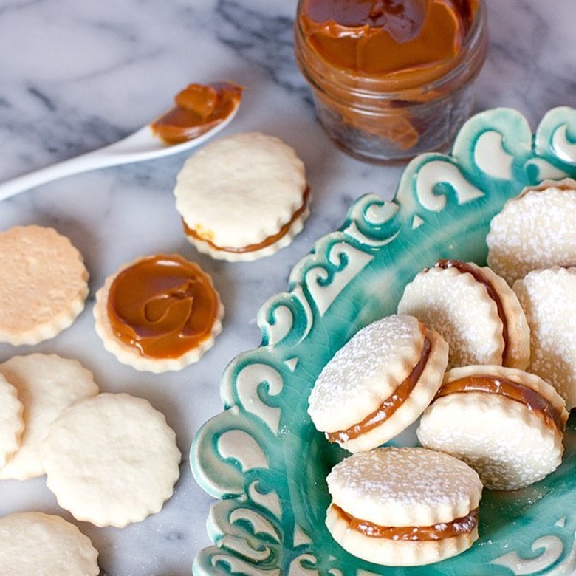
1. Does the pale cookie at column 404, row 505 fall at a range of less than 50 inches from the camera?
yes
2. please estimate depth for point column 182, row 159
29.4 inches
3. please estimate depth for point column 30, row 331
27.2 inches
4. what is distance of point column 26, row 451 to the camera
26.2 inches
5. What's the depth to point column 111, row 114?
29.9 inches
